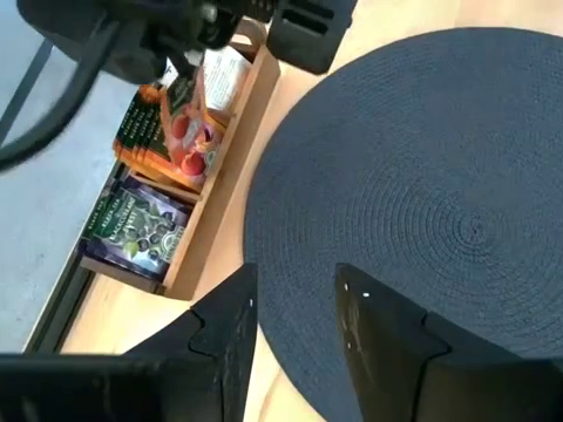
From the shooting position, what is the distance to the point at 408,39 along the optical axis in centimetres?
37.1

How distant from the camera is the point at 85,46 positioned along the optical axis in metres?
0.147

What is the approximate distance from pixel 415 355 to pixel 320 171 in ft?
0.945

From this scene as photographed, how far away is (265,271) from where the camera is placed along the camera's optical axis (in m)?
0.327

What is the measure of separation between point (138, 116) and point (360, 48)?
223 millimetres

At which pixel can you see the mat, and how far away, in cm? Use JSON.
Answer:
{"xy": [472, 199], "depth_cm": 31.9}

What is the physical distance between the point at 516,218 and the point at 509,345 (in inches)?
3.87

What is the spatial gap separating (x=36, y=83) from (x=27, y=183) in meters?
0.443

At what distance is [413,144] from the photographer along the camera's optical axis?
340mm

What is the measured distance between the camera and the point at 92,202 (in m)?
1.290

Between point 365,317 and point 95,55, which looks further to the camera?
point 95,55

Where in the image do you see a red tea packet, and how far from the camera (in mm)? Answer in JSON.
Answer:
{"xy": [192, 129], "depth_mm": 297}

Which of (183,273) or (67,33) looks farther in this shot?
(183,273)

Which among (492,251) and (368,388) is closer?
(368,388)

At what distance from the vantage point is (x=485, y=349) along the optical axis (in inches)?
2.45

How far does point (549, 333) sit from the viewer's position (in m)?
0.283

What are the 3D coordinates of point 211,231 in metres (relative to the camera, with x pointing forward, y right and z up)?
(0.331, -0.062, -0.018)

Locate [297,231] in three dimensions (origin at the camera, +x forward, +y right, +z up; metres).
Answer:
(0.332, 0.013, -0.018)

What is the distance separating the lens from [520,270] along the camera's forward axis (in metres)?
0.298
